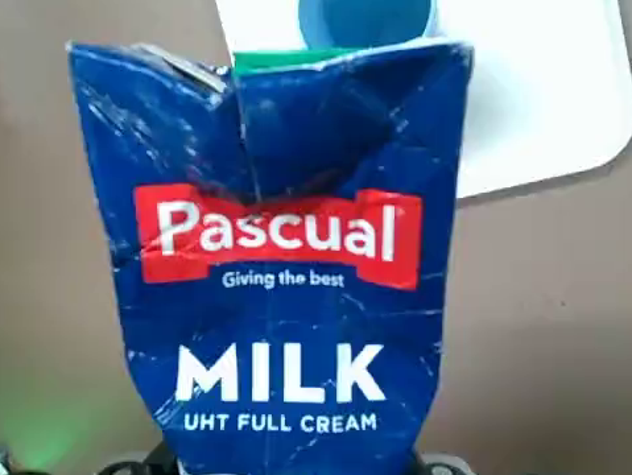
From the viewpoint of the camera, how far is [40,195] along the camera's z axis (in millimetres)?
499

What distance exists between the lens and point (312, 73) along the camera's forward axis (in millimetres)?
69

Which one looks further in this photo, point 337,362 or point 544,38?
point 544,38

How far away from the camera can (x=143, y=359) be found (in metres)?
0.085

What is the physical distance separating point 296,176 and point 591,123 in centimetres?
32.7

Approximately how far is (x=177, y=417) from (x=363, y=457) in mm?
33

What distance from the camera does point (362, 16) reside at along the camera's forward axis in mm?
351

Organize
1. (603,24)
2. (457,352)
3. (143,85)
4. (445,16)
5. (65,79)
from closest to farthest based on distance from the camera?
(143,85)
(603,24)
(445,16)
(457,352)
(65,79)

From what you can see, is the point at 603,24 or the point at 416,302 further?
the point at 603,24

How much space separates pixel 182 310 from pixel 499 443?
0.390 m

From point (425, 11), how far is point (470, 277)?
191 millimetres

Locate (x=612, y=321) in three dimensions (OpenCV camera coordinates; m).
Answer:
(0.212, 0.060, 0.359)

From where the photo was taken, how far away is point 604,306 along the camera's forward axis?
0.359 m

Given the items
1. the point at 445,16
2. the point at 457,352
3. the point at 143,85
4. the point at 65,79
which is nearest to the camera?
the point at 143,85

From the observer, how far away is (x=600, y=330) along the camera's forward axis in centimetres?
36.2

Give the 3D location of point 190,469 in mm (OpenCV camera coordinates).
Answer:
(-23, 42, 92)

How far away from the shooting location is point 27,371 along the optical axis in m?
0.548

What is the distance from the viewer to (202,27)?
415 millimetres

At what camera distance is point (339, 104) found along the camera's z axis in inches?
2.78

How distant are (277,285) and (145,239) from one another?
0.022 meters

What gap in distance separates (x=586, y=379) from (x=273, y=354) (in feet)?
1.197

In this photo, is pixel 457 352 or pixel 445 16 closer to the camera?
pixel 445 16

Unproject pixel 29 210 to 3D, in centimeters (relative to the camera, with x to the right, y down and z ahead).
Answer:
(-28.3, -2.7, 50.7)
